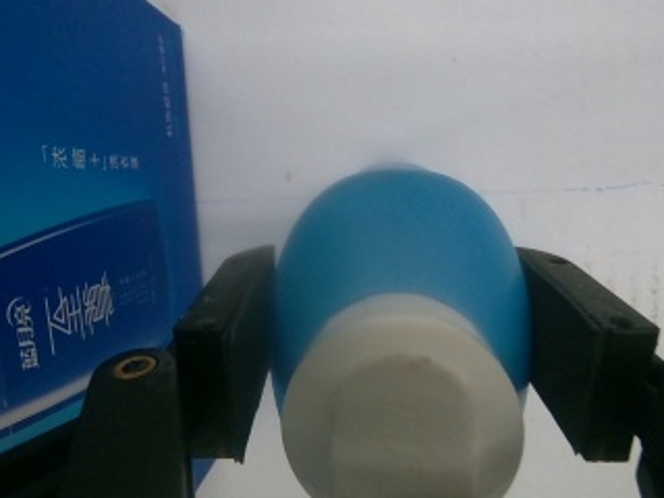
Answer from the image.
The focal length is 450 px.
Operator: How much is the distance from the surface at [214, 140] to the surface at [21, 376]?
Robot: 16.3 cm.
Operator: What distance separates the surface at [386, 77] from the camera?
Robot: 24.6 cm.
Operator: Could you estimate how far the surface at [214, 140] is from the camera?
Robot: 26.3 cm.
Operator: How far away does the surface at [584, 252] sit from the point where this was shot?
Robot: 24.7 cm.
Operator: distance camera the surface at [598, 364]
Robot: 6.8 cm.
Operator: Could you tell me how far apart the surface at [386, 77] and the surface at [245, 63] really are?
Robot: 8.0 cm.
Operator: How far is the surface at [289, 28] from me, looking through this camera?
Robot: 24.9 cm.
